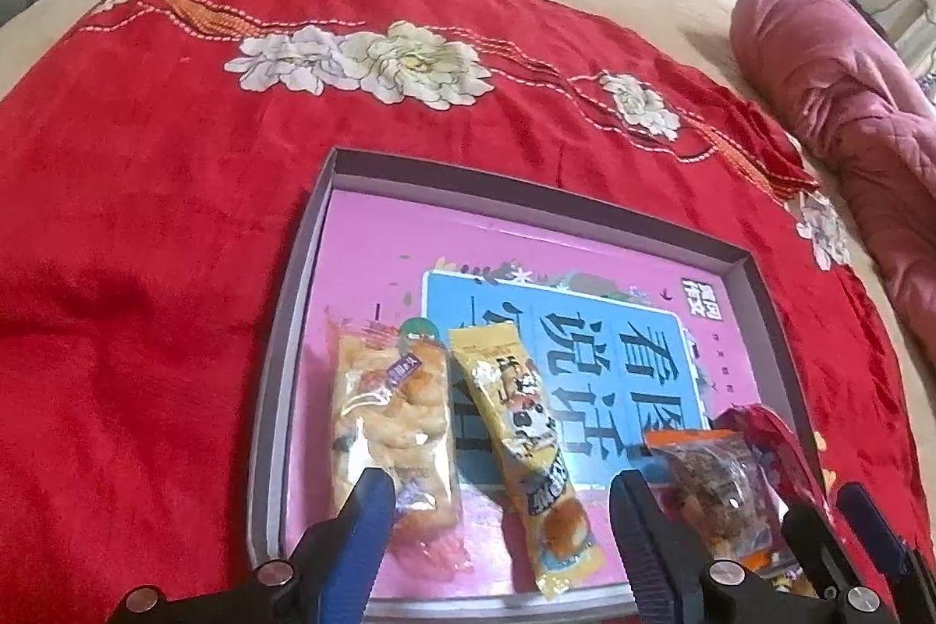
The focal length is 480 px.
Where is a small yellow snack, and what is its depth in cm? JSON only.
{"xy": [501, 374], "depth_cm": 20.2}
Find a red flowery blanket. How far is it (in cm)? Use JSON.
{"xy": [275, 54], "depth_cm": 28.2}
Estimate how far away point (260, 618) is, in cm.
6.2
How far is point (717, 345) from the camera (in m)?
0.307
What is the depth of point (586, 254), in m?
0.299
